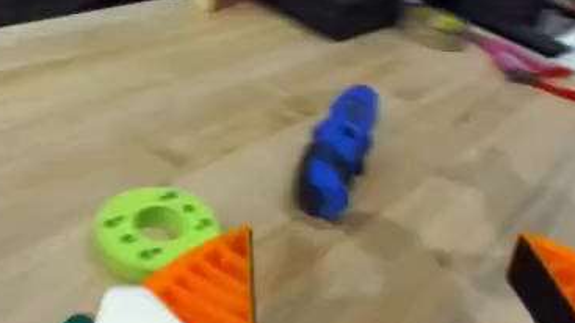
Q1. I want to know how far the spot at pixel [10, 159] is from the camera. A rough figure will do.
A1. About 0.45 m.

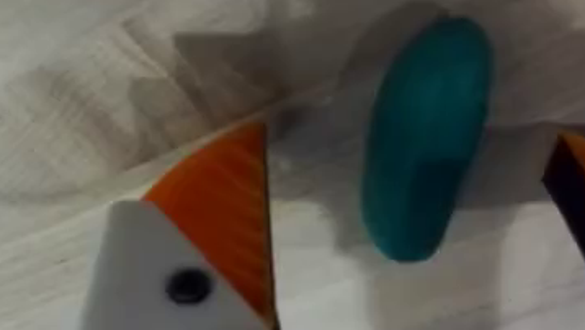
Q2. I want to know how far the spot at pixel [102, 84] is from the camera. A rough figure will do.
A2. About 0.18 m.

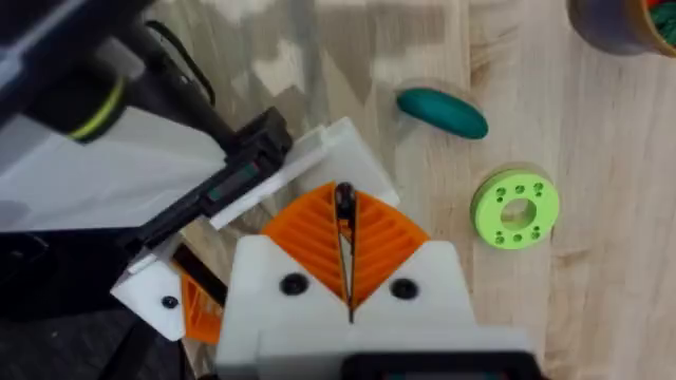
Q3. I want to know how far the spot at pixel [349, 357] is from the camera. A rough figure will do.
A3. About 0.10 m.

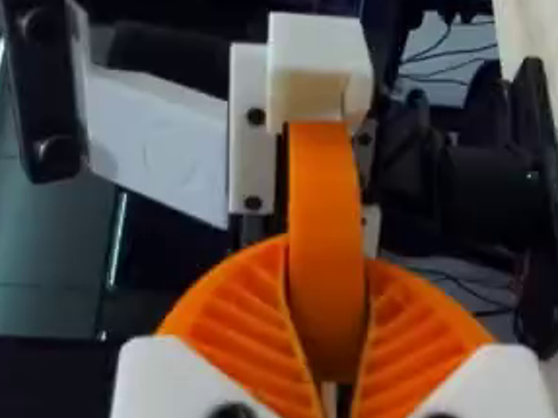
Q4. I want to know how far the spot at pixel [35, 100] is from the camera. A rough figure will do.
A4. About 0.35 m.

